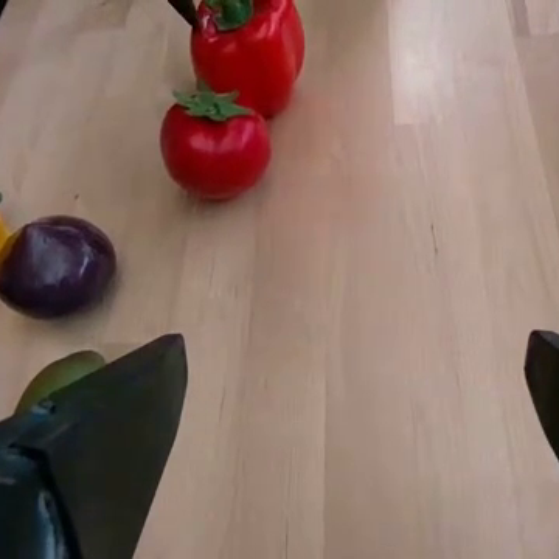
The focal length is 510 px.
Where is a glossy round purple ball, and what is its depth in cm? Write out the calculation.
Pixel: (53, 269)
Edge pixels: (6, 243), (104, 292)
Apparent span = sqrt((104 - 6)^2 + (292 - 243)^2) = 110 px
True span ≈ 6.2 cm
Depth = focal length * true span / apparent span = 510 * 6.2 / 110 = 28.7 cm
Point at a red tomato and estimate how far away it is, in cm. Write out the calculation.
Pixel: (213, 132)
Edge pixels: (160, 145), (269, 145)
Apparent span = 269 - 160 = 109 px
True span ≈ 6.8 cm
Depth = focal length * true span / apparent span = 510 * 6.8 / 109 = 31.8 cm
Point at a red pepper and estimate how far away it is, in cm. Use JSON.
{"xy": [247, 38], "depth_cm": 32.1}
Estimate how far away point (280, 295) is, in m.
0.314
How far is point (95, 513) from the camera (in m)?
0.070
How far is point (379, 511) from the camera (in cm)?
25.2
